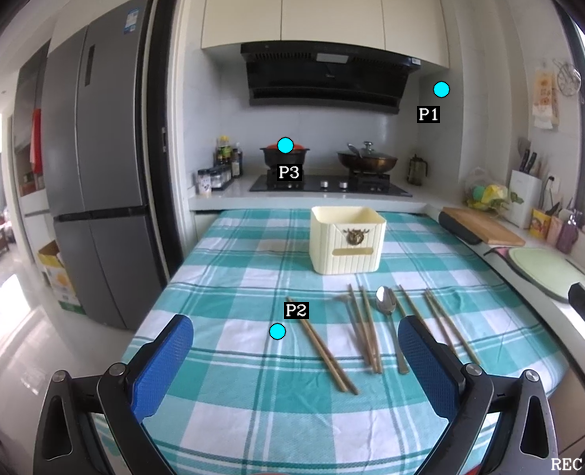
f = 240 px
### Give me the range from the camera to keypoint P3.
around 1132 mm

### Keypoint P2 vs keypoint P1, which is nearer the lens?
keypoint P2

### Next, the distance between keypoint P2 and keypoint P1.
around 1445 mm

